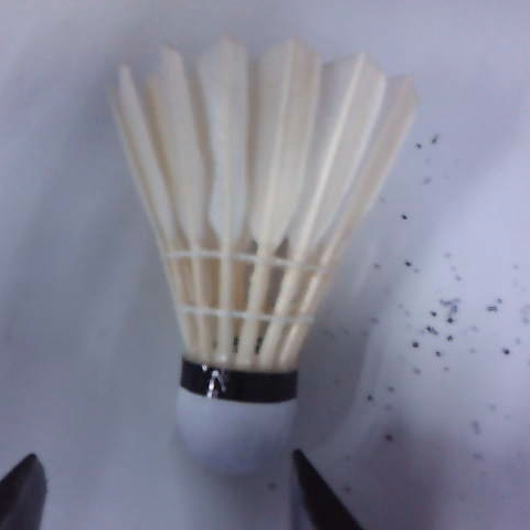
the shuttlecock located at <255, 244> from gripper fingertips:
44 mm
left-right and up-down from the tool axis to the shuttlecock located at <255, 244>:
right 16 mm; up 33 mm
